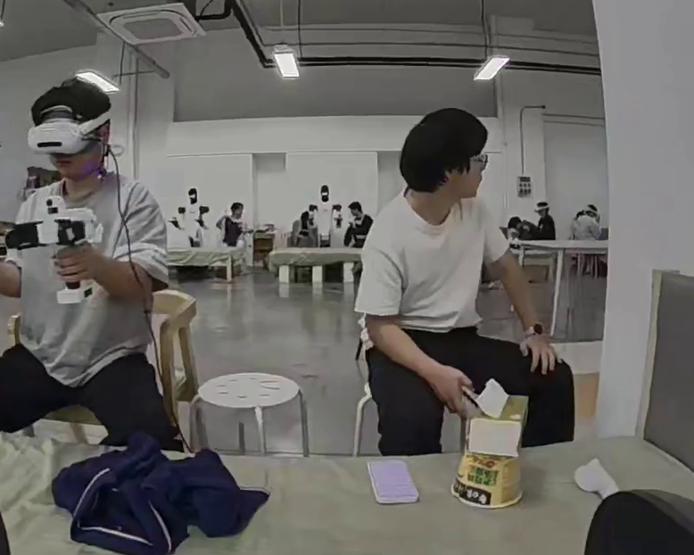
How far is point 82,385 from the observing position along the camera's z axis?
1.227 meters

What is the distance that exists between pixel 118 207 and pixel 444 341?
1.004m

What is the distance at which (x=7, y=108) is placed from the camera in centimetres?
877.6

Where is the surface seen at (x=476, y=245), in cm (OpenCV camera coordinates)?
(38.8, -9.2, 148.4)

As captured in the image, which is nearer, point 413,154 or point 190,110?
point 413,154

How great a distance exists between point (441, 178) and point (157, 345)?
928 millimetres

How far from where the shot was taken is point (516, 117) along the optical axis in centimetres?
943.8

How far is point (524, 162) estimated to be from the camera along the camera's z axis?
9483 mm

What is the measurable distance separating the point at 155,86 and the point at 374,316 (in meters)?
9.350

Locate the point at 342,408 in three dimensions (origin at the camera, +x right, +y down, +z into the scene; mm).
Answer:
(-17, 769, 2926)

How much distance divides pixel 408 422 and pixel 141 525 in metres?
0.711

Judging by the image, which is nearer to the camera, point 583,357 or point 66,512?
point 66,512

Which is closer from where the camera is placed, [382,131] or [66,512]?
[66,512]

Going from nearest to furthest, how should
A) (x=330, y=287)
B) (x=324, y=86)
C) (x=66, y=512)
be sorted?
(x=66, y=512) → (x=330, y=287) → (x=324, y=86)

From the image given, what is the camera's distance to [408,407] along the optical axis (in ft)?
4.052

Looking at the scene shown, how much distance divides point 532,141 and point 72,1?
28.073ft

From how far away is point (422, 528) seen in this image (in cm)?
75.8

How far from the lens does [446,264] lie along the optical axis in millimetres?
1435

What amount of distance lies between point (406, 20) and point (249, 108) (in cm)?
377.9

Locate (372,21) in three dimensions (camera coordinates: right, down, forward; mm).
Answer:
(611, -5299, 9698)

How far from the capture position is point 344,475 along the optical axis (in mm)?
941

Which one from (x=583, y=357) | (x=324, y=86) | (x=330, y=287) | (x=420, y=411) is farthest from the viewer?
(x=324, y=86)

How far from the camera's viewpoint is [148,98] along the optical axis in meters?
9.037
